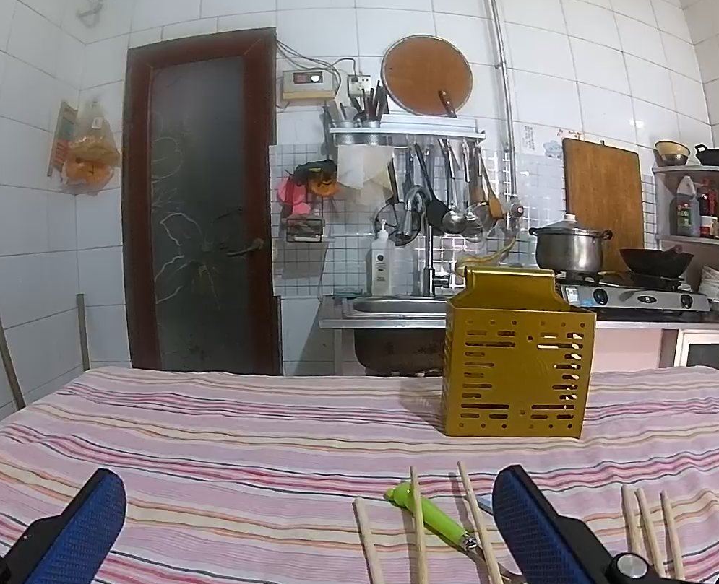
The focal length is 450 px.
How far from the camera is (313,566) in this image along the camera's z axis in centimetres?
22.6

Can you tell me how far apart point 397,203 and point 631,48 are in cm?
160.8

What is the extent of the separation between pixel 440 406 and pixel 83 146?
5.543 feet

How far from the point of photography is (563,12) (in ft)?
5.57

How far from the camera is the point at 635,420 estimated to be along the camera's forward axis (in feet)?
1.41

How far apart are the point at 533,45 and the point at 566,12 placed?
0.34 metres

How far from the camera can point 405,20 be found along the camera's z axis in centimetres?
166.1

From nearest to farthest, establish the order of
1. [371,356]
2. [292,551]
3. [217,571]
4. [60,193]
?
[217,571]
[292,551]
[371,356]
[60,193]

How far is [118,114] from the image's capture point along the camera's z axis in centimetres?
162.3

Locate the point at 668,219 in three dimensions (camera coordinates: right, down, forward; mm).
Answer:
(1511, -398, 1777)

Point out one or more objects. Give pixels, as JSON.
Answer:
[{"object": "dark glass-panelled door", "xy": [202, 206]}]

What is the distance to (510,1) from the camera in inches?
65.91

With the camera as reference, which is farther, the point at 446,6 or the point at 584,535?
the point at 446,6

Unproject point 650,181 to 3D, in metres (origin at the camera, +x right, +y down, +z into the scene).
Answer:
(1.420, -0.575, 1.791)

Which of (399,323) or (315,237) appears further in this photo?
(315,237)

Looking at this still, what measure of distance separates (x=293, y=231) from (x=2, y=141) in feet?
3.72

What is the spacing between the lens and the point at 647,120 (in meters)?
1.77

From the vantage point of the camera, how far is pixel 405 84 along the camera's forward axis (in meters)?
1.67
